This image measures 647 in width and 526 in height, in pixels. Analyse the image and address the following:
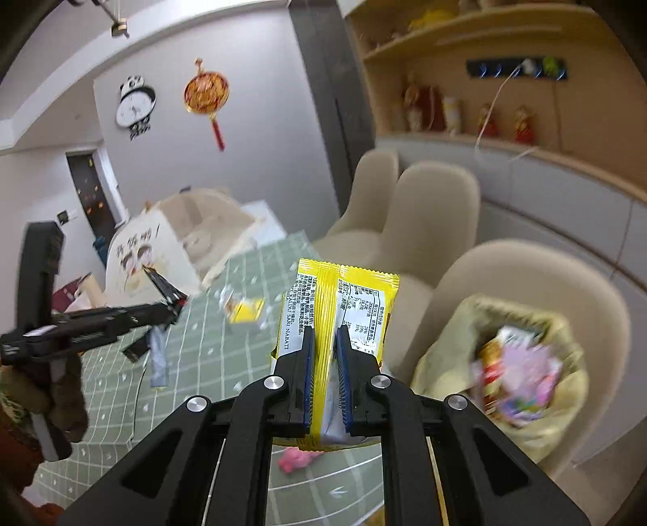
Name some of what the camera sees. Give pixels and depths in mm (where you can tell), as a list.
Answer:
- upright yellow snack packet [343, 295]: 137 mm
- yellowish trash bag [539, 424]
- beige chair [525, 283]: 273 mm

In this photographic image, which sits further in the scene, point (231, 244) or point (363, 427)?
point (231, 244)

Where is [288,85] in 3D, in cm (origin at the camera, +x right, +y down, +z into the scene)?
(-29.8, -152.8, 161.7)

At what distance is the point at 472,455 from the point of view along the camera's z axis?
4.2 centimetres

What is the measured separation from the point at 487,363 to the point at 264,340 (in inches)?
13.51

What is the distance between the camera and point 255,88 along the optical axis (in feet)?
5.10

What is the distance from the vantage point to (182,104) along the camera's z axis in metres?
1.41

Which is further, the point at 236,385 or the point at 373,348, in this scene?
the point at 236,385

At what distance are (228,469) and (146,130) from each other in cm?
228.4

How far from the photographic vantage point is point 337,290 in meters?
0.14

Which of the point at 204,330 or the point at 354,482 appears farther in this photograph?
the point at 204,330

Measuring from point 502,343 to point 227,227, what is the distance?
88.3 cm

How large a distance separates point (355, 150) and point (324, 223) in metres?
0.91

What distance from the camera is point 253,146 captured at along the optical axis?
5.893 ft

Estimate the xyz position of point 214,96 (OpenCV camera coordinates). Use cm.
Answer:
(-86.8, -137.5, 147.0)

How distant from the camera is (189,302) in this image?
56.3 centimetres

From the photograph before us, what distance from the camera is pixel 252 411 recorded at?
2.45 inches

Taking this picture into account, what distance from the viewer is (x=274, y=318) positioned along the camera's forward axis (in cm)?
45.3
